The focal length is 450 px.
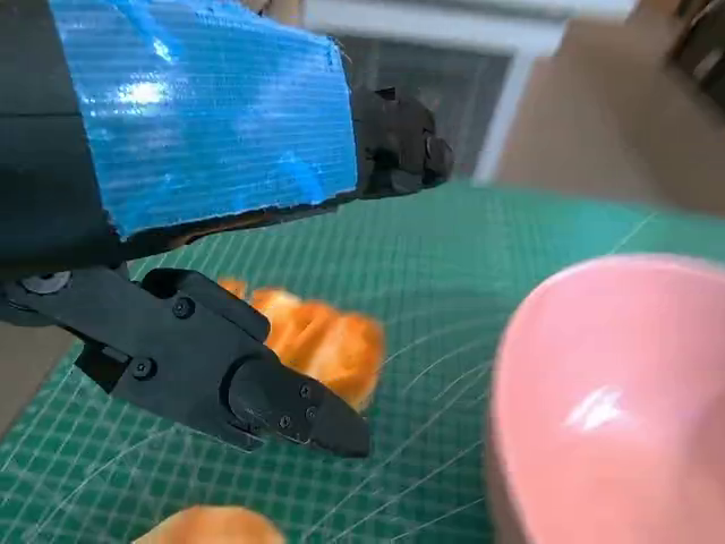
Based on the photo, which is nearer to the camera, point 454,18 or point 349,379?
point 349,379

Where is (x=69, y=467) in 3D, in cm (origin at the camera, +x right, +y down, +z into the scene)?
(-13.9, 9.2, 21.0)

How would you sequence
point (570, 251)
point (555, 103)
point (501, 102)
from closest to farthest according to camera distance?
1. point (570, 251)
2. point (501, 102)
3. point (555, 103)

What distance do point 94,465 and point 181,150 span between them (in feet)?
0.705

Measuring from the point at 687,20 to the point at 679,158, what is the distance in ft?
3.510

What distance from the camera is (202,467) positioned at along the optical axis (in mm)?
216

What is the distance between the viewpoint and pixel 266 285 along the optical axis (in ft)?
0.987

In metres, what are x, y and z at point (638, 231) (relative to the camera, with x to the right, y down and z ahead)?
(0.240, -0.037, 0.381)

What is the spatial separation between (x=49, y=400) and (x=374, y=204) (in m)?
0.257

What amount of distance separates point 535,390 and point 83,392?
0.232m

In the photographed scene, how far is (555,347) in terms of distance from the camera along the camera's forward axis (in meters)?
0.209

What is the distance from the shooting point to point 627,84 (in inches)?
86.98

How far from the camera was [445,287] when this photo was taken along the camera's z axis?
31.5 cm

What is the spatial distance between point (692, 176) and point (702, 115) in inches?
24.98

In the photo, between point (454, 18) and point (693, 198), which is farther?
point (693, 198)

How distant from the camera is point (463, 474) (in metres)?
0.226

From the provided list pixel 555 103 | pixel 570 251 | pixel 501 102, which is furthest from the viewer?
pixel 555 103

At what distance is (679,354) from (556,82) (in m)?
2.310

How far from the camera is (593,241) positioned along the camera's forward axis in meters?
0.366

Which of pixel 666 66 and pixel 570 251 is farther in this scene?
pixel 666 66

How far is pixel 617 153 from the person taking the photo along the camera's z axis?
1.730 metres

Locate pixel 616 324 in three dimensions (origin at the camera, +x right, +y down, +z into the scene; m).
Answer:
(0.127, 0.025, 0.218)

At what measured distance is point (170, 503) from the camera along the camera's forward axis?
0.204 metres
